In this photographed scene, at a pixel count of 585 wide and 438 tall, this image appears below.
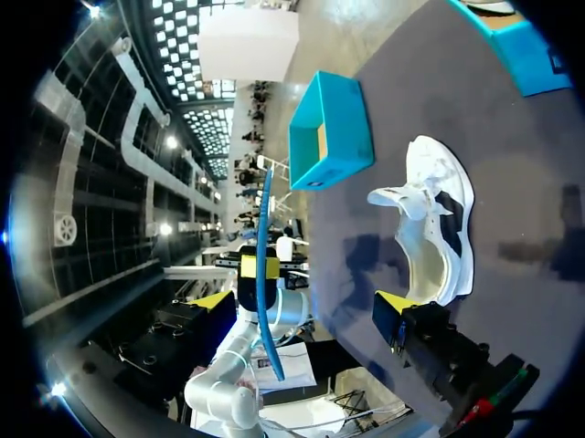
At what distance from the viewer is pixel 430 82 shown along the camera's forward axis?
0.242 metres

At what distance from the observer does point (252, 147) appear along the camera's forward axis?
6.510 meters

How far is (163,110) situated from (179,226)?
4.343 meters

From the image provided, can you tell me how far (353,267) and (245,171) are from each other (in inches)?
248.65

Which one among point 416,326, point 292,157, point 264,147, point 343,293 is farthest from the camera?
point 264,147

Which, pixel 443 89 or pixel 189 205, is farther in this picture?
pixel 189 205

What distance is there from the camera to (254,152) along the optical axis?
652.7 cm

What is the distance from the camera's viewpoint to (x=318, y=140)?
0.806 metres

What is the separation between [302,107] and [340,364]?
4.947 ft

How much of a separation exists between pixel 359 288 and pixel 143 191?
20.401 ft

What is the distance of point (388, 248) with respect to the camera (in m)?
0.436

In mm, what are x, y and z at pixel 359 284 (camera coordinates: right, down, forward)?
(168, 186, 559)

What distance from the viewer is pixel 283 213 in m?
4.491

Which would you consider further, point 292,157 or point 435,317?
point 292,157

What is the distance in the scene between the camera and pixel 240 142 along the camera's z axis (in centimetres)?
640.7

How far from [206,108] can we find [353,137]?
25.499 feet

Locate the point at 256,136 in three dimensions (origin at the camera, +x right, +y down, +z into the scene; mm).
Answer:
(-1788, -3214, 6357)

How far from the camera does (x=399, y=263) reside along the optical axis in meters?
0.397

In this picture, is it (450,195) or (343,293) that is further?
(343,293)

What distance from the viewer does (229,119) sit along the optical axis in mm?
6218

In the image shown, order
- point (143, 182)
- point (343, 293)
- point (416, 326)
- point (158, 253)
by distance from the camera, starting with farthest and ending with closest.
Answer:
point (158, 253), point (143, 182), point (343, 293), point (416, 326)

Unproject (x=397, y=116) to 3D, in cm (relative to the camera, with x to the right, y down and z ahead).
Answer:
(21.3, -25.1, 36.0)

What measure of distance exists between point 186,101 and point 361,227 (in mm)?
8138
